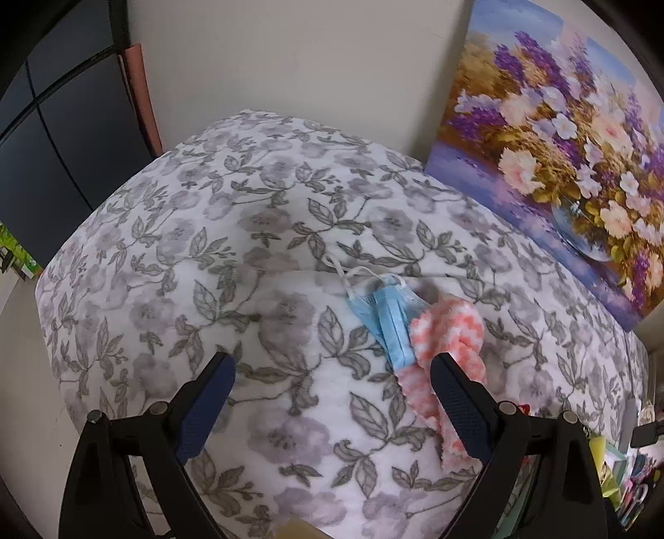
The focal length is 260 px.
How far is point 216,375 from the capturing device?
0.094 meters

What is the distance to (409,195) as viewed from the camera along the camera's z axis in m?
0.369

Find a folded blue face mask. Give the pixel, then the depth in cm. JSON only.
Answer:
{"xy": [390, 319], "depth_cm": 23.1}

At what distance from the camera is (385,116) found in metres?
0.411

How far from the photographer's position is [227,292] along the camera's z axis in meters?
0.272

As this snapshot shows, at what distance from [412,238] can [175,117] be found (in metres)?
1.111

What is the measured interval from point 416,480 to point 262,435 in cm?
15.5

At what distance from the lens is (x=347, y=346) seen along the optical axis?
0.250 meters

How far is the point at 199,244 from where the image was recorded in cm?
30.6

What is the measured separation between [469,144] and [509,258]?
194 millimetres

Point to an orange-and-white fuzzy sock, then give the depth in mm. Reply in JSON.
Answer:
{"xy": [450, 336], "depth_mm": 197}

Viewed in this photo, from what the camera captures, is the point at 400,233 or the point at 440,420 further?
the point at 400,233

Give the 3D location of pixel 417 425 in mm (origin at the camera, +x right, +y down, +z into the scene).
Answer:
(84, 136, 210)

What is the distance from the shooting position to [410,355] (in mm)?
223

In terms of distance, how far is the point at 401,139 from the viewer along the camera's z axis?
43.1 cm

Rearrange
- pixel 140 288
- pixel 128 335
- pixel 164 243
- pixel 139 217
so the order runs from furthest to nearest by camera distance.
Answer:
1. pixel 139 217
2. pixel 164 243
3. pixel 140 288
4. pixel 128 335

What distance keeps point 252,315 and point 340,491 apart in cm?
19.9

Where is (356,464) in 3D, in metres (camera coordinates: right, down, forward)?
(0.023, 0.164, 0.191)

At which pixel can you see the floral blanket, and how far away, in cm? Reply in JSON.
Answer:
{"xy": [207, 257], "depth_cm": 29.5}

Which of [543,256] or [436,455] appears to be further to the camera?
[543,256]
